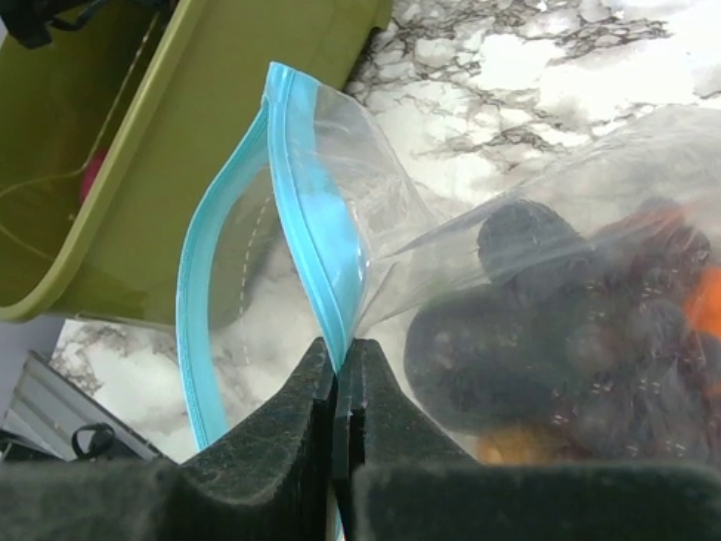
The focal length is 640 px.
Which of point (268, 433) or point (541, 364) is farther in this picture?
point (541, 364)

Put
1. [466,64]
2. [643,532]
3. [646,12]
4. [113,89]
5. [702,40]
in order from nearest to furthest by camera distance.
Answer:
[643,532] < [702,40] < [646,12] < [466,64] < [113,89]

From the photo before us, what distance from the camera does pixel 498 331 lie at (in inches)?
10.32

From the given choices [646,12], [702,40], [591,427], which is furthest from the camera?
[646,12]

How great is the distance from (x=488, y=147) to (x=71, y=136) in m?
0.407

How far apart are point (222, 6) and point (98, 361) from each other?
0.402 metres

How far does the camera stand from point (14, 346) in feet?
2.379

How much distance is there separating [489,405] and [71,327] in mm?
572

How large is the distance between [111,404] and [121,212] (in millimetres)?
287

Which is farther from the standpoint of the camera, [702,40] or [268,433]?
[702,40]

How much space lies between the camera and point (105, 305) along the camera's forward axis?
41.9 cm

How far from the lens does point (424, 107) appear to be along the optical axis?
0.459 meters

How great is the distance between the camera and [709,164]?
0.315 meters

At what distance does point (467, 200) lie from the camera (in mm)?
415

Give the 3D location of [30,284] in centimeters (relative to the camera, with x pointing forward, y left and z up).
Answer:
(49.7, 25.4, -1.1)

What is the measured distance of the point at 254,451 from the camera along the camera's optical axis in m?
0.083

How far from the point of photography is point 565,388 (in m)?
0.251

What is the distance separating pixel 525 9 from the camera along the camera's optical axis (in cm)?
42.6

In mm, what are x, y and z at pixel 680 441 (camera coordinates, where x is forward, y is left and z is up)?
(241, -123, -65)

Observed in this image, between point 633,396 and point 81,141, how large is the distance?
553mm

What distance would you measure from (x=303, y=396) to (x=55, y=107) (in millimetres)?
581

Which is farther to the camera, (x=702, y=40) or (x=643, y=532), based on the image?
(x=702, y=40)

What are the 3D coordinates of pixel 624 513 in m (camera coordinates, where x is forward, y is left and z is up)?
(0.032, -0.013, -0.012)
